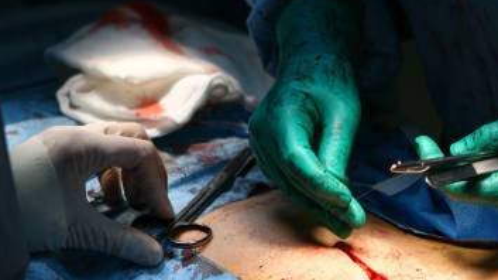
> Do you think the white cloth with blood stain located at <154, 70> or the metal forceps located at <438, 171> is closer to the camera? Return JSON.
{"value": "metal forceps"}
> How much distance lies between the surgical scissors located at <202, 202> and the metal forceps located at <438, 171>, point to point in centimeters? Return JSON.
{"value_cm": 23.5}
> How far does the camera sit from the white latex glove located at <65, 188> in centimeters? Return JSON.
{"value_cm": 102.5}
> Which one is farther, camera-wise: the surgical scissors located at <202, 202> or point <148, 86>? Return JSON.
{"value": "point <148, 86>"}
